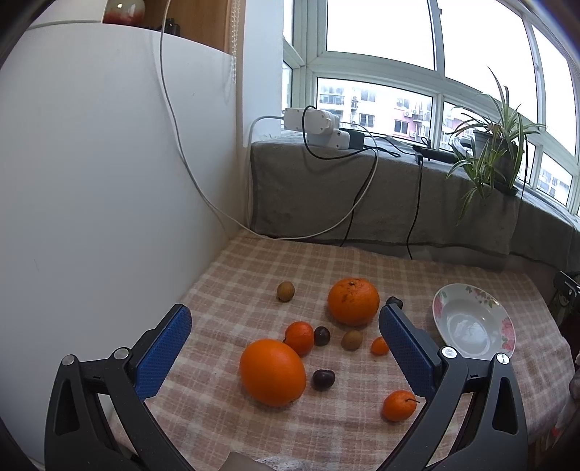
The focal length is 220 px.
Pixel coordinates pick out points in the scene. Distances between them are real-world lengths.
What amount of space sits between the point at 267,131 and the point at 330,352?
48.6 cm

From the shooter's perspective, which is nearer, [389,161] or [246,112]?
[389,161]

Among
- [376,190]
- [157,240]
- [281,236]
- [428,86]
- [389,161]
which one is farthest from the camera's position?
[428,86]

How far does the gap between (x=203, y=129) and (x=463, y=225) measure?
1.818ft

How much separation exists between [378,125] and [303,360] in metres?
1.184

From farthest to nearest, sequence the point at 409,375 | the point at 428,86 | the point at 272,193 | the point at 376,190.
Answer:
the point at 428,86 → the point at 272,193 → the point at 376,190 → the point at 409,375

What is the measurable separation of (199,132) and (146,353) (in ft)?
1.088

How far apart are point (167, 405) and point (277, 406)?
12.5 centimetres

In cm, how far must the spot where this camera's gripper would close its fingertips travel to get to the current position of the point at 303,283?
24.2

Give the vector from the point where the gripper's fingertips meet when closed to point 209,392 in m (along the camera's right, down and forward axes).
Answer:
(-0.085, 0.134, 0.066)

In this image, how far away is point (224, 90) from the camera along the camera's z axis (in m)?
0.333

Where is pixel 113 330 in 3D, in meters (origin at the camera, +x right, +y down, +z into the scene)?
(-0.199, 0.103, 0.185)

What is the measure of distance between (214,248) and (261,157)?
0.207 meters

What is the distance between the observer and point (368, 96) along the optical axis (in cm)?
93.2

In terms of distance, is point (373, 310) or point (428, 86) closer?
point (373, 310)

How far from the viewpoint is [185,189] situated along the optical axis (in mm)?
304

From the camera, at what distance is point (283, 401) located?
0.561 ft

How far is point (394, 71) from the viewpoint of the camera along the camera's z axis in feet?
2.504

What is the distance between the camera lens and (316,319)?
0.303 meters

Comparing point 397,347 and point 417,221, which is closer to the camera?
point 397,347

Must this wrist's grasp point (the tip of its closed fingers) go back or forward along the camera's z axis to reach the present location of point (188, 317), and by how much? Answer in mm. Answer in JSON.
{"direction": "back", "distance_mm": 31}

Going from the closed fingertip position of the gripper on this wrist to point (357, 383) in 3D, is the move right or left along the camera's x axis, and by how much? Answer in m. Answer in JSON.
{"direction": "right", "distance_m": 0.084}

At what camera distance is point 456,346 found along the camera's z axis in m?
0.226

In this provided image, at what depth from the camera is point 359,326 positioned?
29.1cm

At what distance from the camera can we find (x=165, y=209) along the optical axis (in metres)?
0.269

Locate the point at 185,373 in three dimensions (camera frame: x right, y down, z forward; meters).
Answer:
(-0.121, 0.158, 0.213)

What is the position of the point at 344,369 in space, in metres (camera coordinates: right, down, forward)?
(0.071, 0.155, 0.231)
